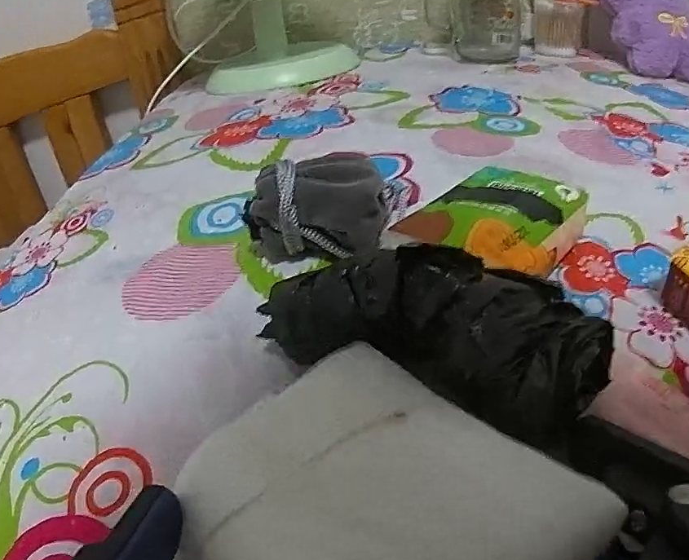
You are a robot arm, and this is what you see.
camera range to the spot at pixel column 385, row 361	127 mm.
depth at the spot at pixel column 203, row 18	595 mm.
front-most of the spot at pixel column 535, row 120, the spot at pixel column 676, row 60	The spot at pixel column 535, row 120.
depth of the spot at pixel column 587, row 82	435 mm.
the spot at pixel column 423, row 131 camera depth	330 mm.
